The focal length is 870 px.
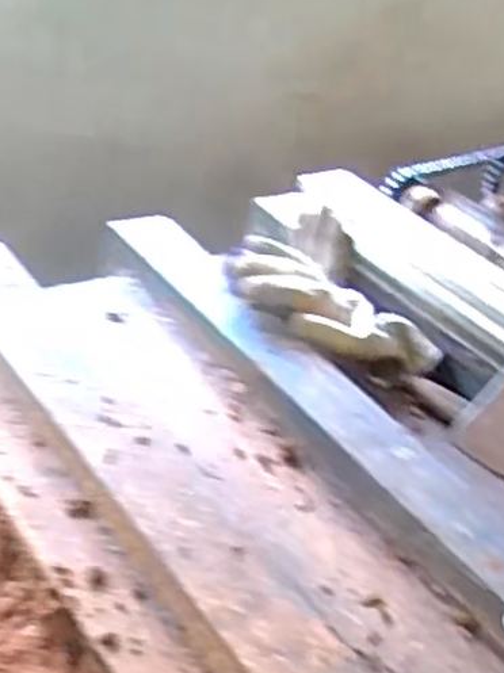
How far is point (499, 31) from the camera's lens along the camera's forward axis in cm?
217.6

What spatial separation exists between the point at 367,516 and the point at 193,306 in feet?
0.766

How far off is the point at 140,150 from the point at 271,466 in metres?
1.169

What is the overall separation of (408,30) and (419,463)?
1.613m

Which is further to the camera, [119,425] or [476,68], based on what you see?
[476,68]

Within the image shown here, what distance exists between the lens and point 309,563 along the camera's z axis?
1.852 feet

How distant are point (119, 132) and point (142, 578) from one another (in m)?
1.259

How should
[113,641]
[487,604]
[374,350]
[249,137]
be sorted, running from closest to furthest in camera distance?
[113,641], [487,604], [374,350], [249,137]

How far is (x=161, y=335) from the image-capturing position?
2.454 ft

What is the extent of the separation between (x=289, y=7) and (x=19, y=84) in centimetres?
58.4

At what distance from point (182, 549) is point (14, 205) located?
115.3cm

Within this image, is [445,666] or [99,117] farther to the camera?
[99,117]

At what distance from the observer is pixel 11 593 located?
0.524 m

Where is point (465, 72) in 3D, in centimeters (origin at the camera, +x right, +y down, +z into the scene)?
(52.0, -63.8, 218.2)

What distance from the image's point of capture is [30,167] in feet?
5.067

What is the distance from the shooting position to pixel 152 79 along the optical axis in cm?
164.3

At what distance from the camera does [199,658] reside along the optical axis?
484mm

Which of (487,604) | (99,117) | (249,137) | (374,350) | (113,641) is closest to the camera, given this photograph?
(113,641)

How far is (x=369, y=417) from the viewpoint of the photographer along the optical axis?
2.081 ft

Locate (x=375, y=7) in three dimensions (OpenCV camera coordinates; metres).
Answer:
(0.264, -0.692, 1.920)

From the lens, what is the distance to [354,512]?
607 millimetres

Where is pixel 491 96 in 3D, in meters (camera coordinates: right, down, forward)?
(0.620, -0.616, 2.314)

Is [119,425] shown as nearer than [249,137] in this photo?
Yes
